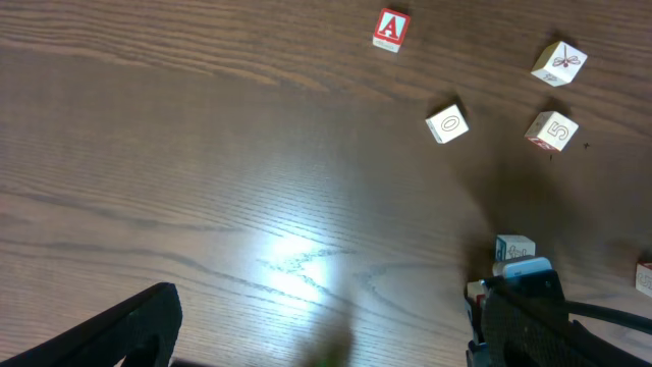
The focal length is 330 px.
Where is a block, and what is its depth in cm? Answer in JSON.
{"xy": [562, 59], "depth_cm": 32.3}
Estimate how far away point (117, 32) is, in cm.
39.4
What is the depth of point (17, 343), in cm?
47.5
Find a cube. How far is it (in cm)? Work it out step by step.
Pixel: (446, 123)
Edge pixels: (432, 133), (462, 116)
Size in the image = sqrt((462 - 432)^2 + (133 - 116)^2) = 34 px
Real size ≈ 3.4 cm
Distance from the camera = focal length * real size / size in the image = 330 * 3.4 / 34 = 33.0 cm
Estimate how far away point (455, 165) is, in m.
0.378
